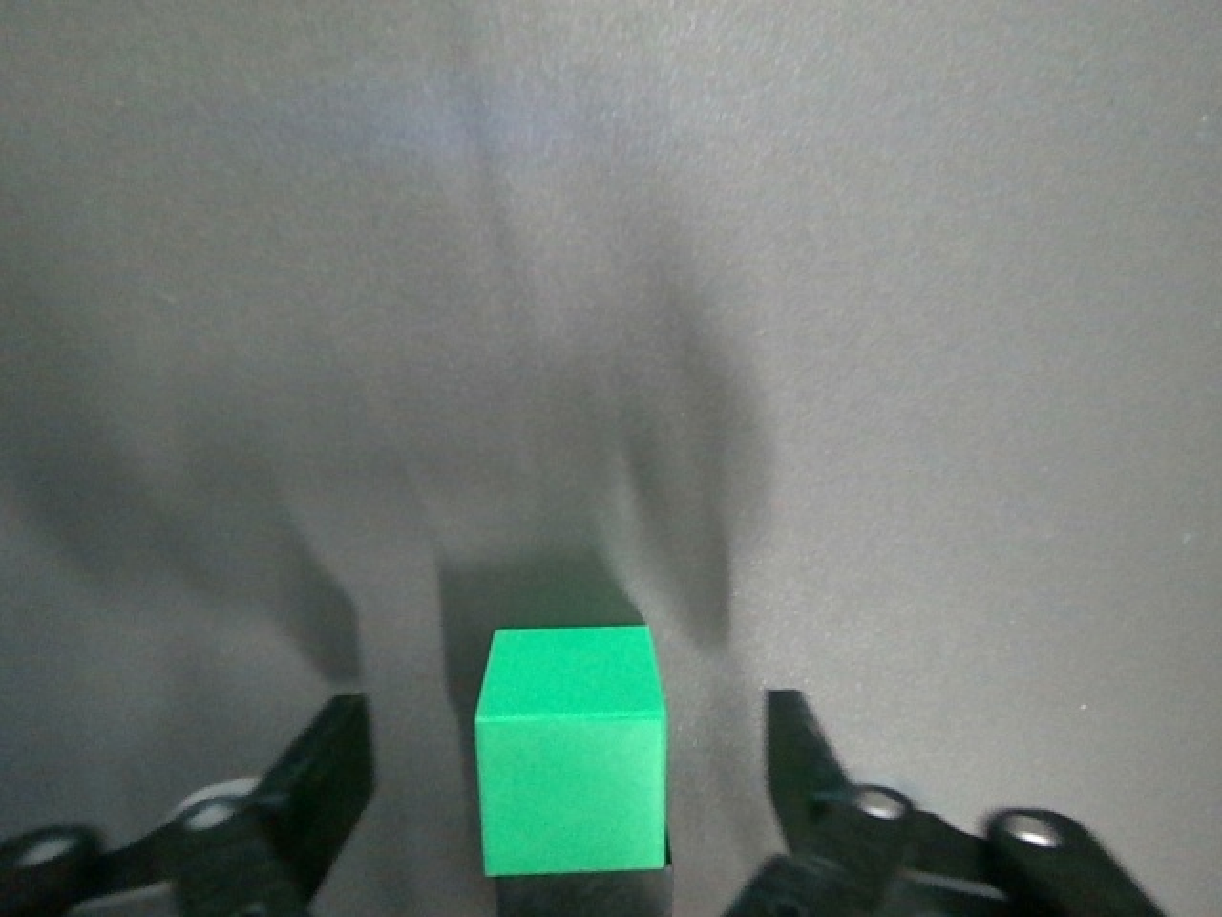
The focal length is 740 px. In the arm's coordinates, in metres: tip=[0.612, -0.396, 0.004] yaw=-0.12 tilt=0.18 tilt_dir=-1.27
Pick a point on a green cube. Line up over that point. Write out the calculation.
Green cube: at (569, 717)
Going straight down, the gripper lands at: (570, 746)
Offset right in the image ≈ 0.000 m
Offset up in the image ≈ 0.024 m
Image right, in the arm's axes = (cos(yaw), sin(yaw)) = (cos(-0.12), sin(-0.12)) = (0.993, -0.120)
Image up, in the arm's axes = (-sin(yaw), cos(yaw)) = (0.120, 0.993)
Move = offset right · image right + offset up · image up = 0.000 · (0.993, -0.120) + 0.024 · (0.120, 0.993) = (0.003, 0.024) m
Goal = tip + move = (0.612, -0.396) + (0.003, 0.024) = (0.615, -0.372) m
Distance to move = √(0.003² + 0.024²) = 0.024 m
Lined up to begin with (within 0.02 m)? 0.024 ≥ 0.02, so no
